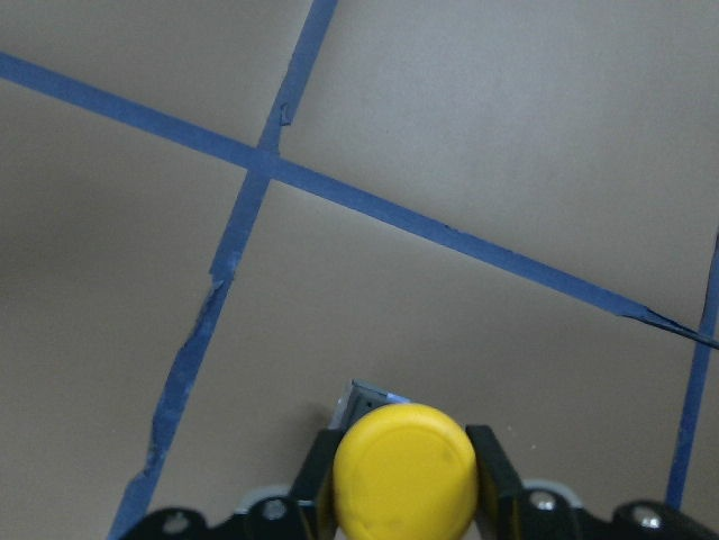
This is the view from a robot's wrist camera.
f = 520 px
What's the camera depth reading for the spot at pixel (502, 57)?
25.4 cm
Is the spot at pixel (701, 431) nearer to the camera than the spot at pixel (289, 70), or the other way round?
the spot at pixel (289, 70)
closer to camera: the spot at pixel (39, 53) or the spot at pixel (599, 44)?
the spot at pixel (39, 53)
